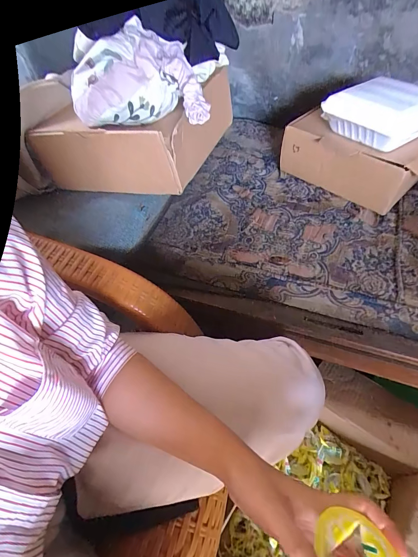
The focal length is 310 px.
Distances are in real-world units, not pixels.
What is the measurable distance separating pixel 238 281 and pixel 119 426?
32.8cm

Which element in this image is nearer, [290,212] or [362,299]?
[362,299]

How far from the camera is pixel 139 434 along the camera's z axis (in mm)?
310

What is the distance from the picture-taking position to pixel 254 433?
0.34 meters

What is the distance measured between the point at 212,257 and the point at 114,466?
36.3cm

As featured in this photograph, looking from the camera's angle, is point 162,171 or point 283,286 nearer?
point 162,171

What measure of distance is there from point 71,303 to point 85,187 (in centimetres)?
29.2

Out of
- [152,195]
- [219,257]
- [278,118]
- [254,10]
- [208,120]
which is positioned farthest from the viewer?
[278,118]

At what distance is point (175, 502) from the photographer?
355mm

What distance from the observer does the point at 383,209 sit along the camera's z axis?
23.62 inches

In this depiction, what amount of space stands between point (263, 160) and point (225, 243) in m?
0.28

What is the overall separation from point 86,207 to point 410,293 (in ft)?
1.79

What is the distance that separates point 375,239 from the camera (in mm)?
591

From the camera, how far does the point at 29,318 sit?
0.793 feet

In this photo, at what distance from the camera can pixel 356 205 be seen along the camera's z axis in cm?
63.5

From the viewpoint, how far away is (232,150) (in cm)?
75.6

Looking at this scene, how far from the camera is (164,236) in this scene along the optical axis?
600 millimetres

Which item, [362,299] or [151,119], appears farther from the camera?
[362,299]

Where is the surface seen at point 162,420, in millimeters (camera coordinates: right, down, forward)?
(-45, 137, 294)

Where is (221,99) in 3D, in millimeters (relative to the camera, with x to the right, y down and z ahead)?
(23, -325, 557)

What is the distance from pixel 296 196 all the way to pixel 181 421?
0.53m

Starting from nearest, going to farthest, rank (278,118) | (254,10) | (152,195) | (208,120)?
(208,120) → (152,195) → (254,10) → (278,118)

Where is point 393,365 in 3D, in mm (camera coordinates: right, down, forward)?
(313, 147, 520)
